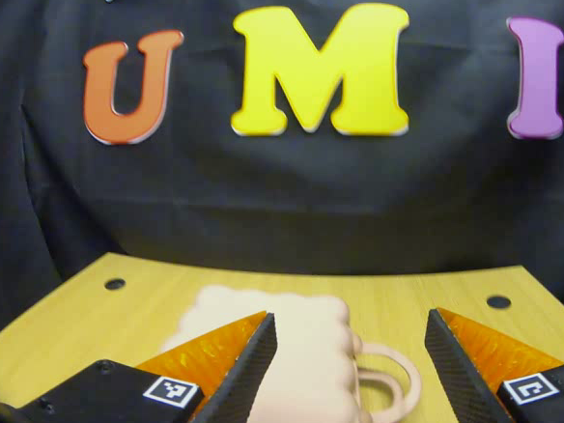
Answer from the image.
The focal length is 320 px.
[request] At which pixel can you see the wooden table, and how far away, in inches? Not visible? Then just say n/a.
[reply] (407, 297), 20.6 inches
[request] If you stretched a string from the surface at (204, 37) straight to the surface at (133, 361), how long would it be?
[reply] 26.2 inches
